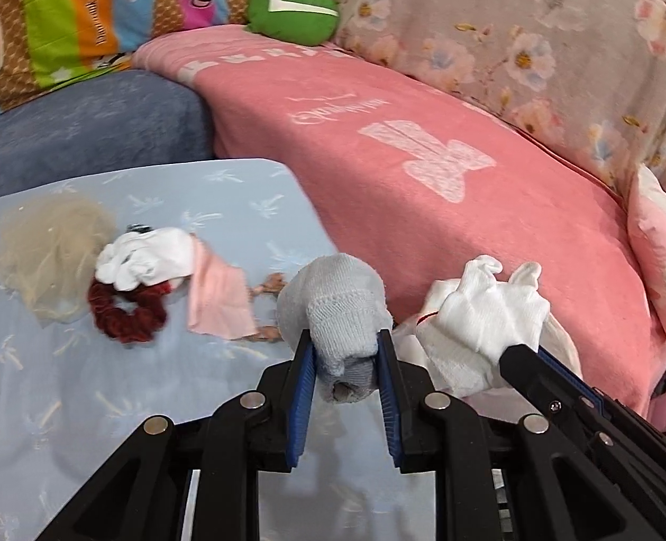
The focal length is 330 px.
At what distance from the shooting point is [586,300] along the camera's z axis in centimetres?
38.1

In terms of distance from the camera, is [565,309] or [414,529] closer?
[414,529]

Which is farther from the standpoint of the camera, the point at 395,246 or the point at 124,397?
the point at 395,246

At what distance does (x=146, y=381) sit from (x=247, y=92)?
55.7 cm

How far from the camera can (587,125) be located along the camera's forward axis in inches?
25.92

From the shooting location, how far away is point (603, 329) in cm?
35.2

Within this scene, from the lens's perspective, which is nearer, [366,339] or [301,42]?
[366,339]

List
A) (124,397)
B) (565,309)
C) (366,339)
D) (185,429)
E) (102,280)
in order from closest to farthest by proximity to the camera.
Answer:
(185,429)
(366,339)
(124,397)
(102,280)
(565,309)

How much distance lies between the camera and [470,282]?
0.172 metres

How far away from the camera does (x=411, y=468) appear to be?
6.5cm

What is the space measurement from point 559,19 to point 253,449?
107.4 cm

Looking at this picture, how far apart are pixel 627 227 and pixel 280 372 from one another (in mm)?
897

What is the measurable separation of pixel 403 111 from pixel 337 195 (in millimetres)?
316

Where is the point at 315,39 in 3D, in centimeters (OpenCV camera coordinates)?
(-7.5, -85.2, 98.5)

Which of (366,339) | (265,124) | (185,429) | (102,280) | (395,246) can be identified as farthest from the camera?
(265,124)

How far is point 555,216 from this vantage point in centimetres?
51.8

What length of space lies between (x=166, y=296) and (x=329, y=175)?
317 millimetres

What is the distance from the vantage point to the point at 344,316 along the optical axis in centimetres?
11.0

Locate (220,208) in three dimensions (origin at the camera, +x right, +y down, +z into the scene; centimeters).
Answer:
(-14.2, -7.7, 38.8)

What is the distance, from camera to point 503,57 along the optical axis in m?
0.717

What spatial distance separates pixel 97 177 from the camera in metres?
0.372

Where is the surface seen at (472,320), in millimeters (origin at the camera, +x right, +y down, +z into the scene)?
(72, 27, 158)

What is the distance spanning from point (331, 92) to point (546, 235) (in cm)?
53.3
